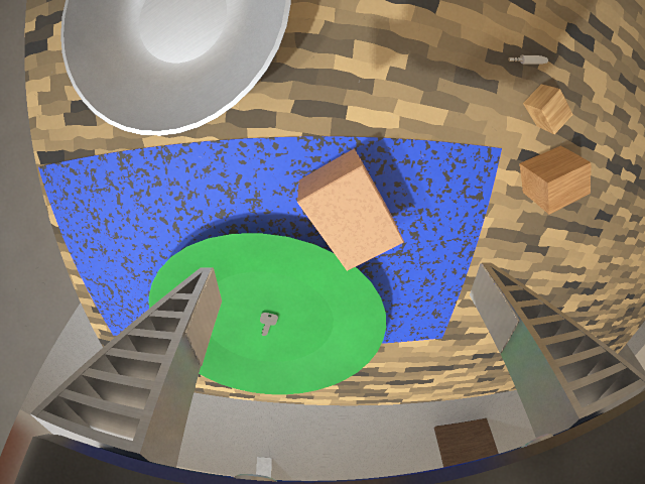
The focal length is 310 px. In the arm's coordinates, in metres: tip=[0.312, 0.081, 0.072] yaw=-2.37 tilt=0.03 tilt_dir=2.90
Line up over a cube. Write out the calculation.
Cube: pixel (548, 108)
Where the gripper would land: (325, 138)
Offset right in the image: about 0.178 m
Offset up in the image: about 0.047 m
Image right, in the arm's axes = (cos(yaw), sin(yaw)) = (cos(-2.37), sin(-2.37)) = (-0.717, -0.697)
Image up, in the arm's axes = (-sin(yaw), cos(yaw)) = (0.697, -0.717)
Move = offset right * image right + offset up * image up = 0.178 * (-0.717, -0.697) + 0.047 * (0.697, -0.717) = (-0.095, -0.158) m
Goal = tip + move = (0.312, 0.081) + (-0.095, -0.158) = (0.217, -0.077) m
Length of the move = sqrt((-0.095)^2 + (-0.158)^2) = 0.184 m
Lined up to begin with (within 0.02 m)? 0.184 >= 0.02, so no
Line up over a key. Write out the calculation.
Key: pixel (268, 320)
Where the gripper would land: (325, 138)
Offset right in the image: about -0.060 m
Offset up in the image: about -0.190 m
Image right, in the arm's axes = (cos(yaw), sin(yaw)) = (cos(-2.37), sin(-2.37)) = (-0.717, -0.697)
Image up, in the arm's axes = (-sin(yaw), cos(yaw)) = (0.697, -0.717)
Move = offset right * image right + offset up * image up = -0.060 * (-0.717, -0.697) + (-0.190) * (0.697, -0.717) = (-0.089, 0.178) m
Goal = tip + move = (0.312, 0.081) + (-0.089, 0.178) = (0.223, 0.259) m
Length of the move = sqrt((-0.089)^2 + 0.178^2) = 0.199 m
Lined up to begin with (within 0.02 m)? 0.199 >= 0.02, so no
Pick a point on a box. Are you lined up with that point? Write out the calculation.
Box: pixel (349, 211)
Where the gripper would land: (325, 138)
Offset right in the image: about 0.015 m
Offset up in the image: about -0.043 m
Image right, in the arm's axes = (cos(yaw), sin(yaw)) = (cos(-2.37), sin(-2.37)) = (-0.717, -0.697)
Image up, in the arm's axes = (-sin(yaw), cos(yaw)) = (0.697, -0.717)
Move = offset right * image right + offset up * image up = 0.015 * (-0.717, -0.697) + (-0.043) * (0.697, -0.717) = (-0.041, 0.020) m
Goal = tip + move = (0.312, 0.081) + (-0.041, 0.020) = (0.271, 0.101) m
Length of the move = sqrt((-0.041)^2 + 0.020^2) = 0.046 m
Lined up (within 0.02 m)? 0.046 >= 0.02, so no
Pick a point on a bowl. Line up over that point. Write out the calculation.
Bowl: pixel (168, 57)
Where the gripper would land: (325, 138)
Offset right in the image: about -0.117 m
Offset up in the image: about 0.072 m
Image right, in the arm's axes = (cos(yaw), sin(yaw)) = (cos(-2.37), sin(-2.37)) = (-0.717, -0.697)
Image up, in the arm's axes = (-sin(yaw), cos(yaw)) = (0.697, -0.717)
Move = offset right * image right + offset up * image up = -0.117 * (-0.717, -0.697) + 0.072 * (0.697, -0.717) = (0.134, 0.030) m
Goal = tip + move = (0.312, 0.081) + (0.134, 0.030) = (0.446, 0.111) m
Length of the move = sqrt(0.134^2 + 0.030^2) = 0.137 m
Lined up to begin with (within 0.02 m)? 0.137 >= 0.02, so no
